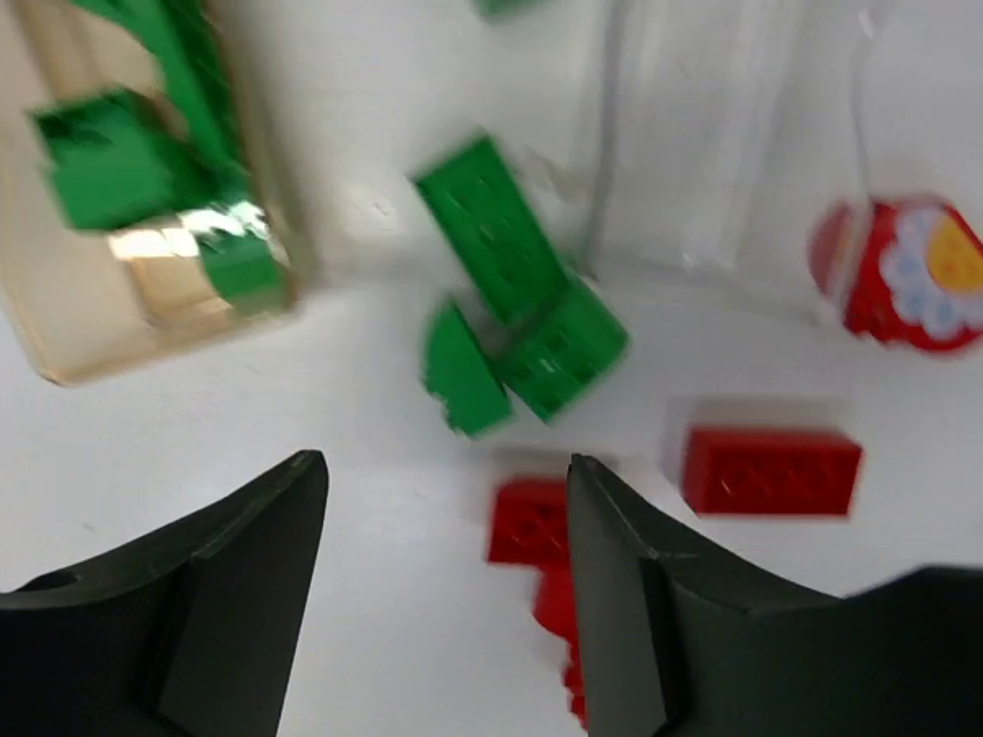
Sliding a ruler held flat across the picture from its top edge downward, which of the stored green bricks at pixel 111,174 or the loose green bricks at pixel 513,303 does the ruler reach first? the stored green bricks
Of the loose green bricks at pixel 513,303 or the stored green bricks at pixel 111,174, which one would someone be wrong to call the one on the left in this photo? the loose green bricks
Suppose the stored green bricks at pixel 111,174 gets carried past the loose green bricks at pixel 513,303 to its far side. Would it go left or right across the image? right
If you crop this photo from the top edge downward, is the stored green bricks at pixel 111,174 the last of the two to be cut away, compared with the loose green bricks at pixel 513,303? no
